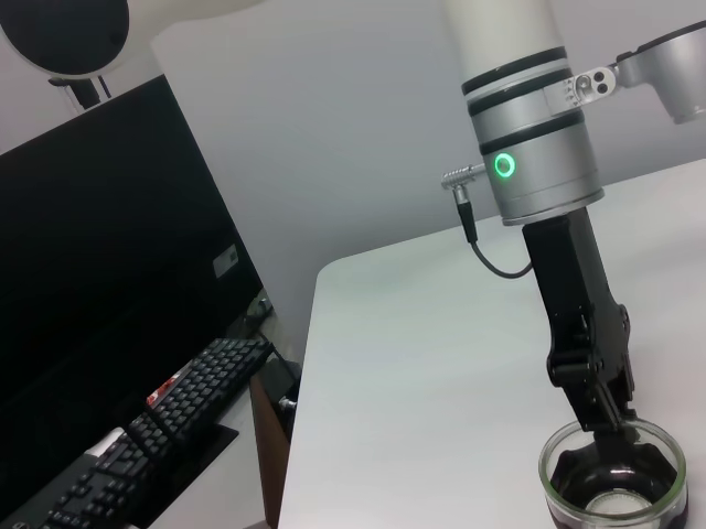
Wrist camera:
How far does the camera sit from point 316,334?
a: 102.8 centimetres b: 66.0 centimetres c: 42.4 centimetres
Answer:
b
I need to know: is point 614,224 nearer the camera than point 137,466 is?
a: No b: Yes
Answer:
b
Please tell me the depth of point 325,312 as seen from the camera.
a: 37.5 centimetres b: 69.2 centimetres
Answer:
b
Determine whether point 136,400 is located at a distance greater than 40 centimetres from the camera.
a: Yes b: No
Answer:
a
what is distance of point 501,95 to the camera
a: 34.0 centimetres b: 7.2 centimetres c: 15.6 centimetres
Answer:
a
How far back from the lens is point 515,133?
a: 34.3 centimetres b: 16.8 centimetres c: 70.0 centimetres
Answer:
a
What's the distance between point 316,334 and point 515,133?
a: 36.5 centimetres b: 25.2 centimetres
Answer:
a
